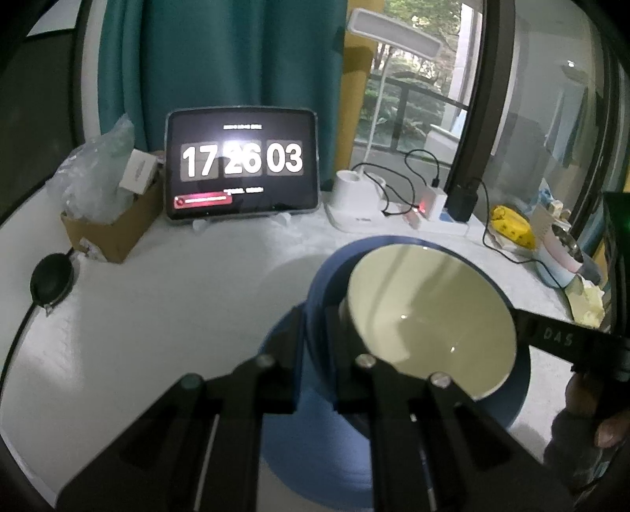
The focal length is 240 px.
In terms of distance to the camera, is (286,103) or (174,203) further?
(286,103)

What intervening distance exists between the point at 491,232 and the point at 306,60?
0.517 metres

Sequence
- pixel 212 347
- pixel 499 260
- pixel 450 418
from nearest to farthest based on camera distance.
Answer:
pixel 450 418, pixel 212 347, pixel 499 260

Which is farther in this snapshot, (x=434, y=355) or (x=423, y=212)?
(x=423, y=212)

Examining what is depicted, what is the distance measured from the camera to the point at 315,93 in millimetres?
331

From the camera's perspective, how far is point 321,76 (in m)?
0.304

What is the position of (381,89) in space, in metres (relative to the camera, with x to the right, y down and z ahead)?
(0.107, -0.257, 0.301)

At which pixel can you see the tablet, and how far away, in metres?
(241,163), 0.338 metres

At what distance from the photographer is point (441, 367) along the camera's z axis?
137 mm

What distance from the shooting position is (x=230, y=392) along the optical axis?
0.060 metres

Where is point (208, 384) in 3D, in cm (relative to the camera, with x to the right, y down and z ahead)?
(-3.5, 4.4, 6.7)

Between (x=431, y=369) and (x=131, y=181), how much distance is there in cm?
36.1

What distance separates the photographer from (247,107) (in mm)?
322

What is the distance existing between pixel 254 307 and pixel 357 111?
0.349m

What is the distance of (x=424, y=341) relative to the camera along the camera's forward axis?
15.8 centimetres

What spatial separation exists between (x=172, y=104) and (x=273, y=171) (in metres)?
0.241

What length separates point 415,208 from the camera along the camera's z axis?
435 millimetres

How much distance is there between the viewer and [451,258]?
16.1 centimetres
